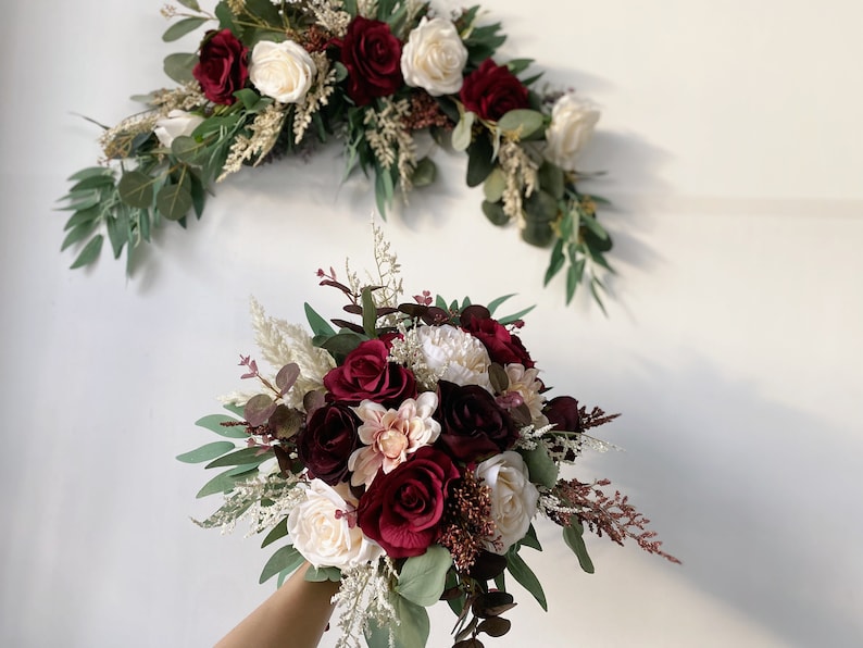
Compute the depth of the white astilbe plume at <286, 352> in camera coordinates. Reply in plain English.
Somewhere near 93.7cm.
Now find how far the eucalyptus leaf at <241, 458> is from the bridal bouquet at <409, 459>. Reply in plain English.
It's about 15.7cm.
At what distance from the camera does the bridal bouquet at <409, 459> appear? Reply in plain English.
That's 88.5cm.
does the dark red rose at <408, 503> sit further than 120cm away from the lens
nope
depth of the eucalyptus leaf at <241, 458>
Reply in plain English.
Maybe 95.1cm.
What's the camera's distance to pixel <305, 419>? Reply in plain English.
Its depth is about 91.6cm.
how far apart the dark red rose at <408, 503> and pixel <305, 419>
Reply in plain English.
That's roughly 11.3cm.
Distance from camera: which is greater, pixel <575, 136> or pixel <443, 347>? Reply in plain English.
Pixel <575, 136> is further away.
